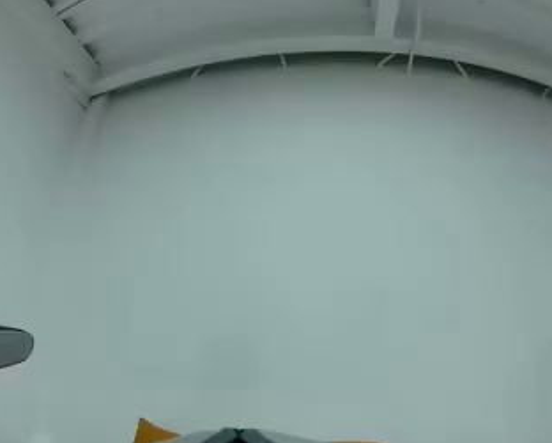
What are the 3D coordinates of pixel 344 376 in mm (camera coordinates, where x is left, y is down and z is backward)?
(-263, 544, -849)

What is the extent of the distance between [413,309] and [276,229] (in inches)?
24.56

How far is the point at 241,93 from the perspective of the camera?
1521 mm

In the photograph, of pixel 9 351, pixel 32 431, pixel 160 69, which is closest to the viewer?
pixel 9 351

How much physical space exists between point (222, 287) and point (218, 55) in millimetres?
1347

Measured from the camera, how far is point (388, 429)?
74.0cm

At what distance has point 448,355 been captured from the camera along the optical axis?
0.835m

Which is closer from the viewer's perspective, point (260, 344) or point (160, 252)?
point (260, 344)

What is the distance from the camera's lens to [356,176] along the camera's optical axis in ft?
3.934

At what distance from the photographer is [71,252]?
123.9 cm

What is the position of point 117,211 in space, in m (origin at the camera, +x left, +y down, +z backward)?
(0.824, -0.087, -1.298)

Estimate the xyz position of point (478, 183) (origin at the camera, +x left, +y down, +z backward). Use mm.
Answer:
(-918, -221, -1128)

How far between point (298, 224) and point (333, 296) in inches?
13.10

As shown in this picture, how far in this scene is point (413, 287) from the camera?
3.160 feet

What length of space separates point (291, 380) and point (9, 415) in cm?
151.2

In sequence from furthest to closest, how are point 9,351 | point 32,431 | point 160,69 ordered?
1. point 160,69
2. point 32,431
3. point 9,351

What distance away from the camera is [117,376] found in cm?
92.6

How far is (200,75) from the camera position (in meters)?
1.656

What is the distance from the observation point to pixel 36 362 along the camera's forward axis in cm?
98.6

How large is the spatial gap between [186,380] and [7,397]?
3.326 feet

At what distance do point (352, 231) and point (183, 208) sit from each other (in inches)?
30.21

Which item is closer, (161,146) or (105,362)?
(105,362)

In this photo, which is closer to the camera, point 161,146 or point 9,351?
point 9,351
